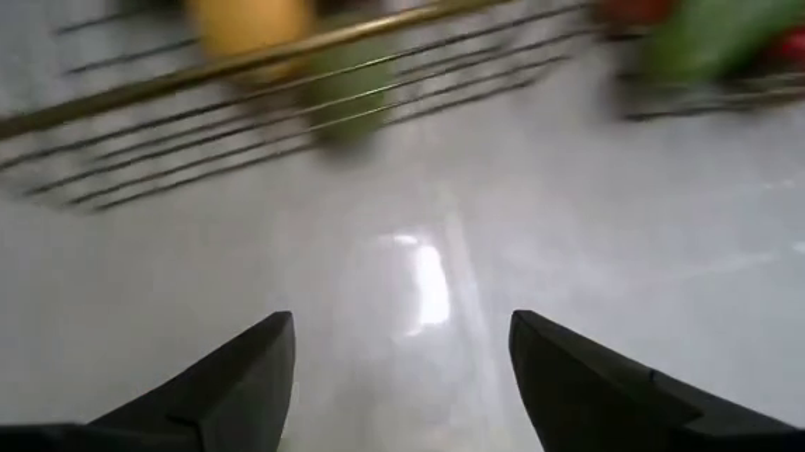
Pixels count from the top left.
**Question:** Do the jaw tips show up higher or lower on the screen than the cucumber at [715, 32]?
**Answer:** Lower

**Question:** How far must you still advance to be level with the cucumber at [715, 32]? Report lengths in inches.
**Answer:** 6.1 inches

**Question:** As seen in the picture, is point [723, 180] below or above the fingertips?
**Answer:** Above

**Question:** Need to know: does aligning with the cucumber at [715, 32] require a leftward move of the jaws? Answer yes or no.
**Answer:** No

